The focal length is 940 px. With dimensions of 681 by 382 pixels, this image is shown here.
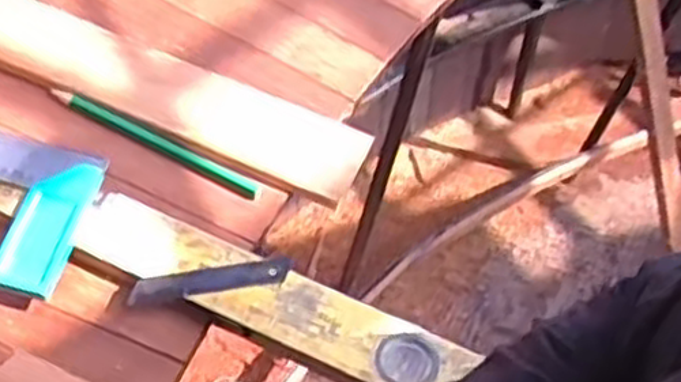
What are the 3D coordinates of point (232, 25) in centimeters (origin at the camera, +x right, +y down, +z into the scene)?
(-8.5, -12.8, 73.9)

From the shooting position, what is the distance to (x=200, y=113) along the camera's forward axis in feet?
2.191

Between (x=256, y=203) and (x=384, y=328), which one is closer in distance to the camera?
(x=384, y=328)

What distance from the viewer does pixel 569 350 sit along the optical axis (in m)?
0.424

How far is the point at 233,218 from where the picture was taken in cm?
63.9

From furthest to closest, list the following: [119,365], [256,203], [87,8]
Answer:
[87,8] > [256,203] > [119,365]

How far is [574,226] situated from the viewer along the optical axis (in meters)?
1.758

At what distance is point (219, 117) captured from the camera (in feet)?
2.200

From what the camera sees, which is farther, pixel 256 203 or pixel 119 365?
pixel 256 203

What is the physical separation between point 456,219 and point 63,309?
114.4 centimetres

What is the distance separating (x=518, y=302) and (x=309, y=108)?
103.7 centimetres

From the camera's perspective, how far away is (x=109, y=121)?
26.11 inches

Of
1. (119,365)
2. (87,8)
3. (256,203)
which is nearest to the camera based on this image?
(119,365)

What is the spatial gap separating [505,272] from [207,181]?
109.4 centimetres

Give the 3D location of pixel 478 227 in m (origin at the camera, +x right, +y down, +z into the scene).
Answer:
(0.234, 0.066, 1.677)

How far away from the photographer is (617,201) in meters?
1.811

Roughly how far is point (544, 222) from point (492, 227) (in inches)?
4.19

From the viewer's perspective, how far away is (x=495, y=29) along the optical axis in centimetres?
166.4

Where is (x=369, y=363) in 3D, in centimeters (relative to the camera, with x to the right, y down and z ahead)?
(1.7, 10.4, 56.4)

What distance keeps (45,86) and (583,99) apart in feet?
4.748

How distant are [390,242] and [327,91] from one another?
96.1cm

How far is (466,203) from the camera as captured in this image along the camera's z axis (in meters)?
1.745
